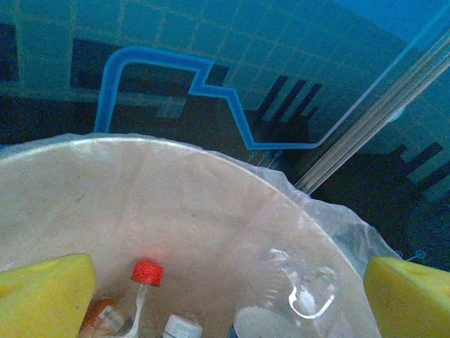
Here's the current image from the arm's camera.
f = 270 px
> Determine whether the bin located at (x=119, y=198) is positioned to the right of the gripper in the frame. Return a boolean.
false
> Measure the sideways offset of the white cap located at (x=178, y=327) from the jaws. A rough figure will do.
left: 4cm
> What is the projected distance from the fingertips to the white cap located at (x=178, y=327) along the approach direction? A rough figure will do.
7cm
> wrist cam says up or down from the gripper axis for the white cap located at (x=178, y=327)?
down
> Along the direction of approach, how far does the bin lie ahead of the tips? A rough figure will do.
11cm
